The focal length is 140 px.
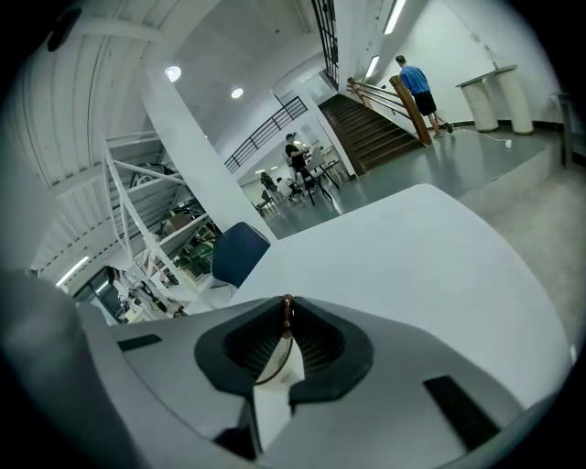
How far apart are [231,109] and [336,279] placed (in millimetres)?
8424

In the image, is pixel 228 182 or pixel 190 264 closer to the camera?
pixel 228 182

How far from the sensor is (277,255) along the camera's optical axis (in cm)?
49.7

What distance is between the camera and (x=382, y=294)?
0.166 metres

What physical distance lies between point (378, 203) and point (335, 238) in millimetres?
173

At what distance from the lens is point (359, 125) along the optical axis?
2.772 m

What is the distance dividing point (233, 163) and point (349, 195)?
7308 millimetres

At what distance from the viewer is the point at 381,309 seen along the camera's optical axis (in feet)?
0.494

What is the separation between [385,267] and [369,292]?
5.1cm

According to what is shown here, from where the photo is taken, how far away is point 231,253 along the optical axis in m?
0.867

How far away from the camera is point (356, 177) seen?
89.95 inches

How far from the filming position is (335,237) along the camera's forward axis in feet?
1.197

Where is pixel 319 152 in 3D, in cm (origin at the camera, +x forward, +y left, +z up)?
(198.1, -42.3, 124.8)

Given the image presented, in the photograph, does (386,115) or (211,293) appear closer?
(211,293)

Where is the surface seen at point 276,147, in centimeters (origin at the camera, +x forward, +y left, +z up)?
(620.3, 79.2, 420.1)

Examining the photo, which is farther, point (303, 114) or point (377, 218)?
point (303, 114)

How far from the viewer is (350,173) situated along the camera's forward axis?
229.5 cm
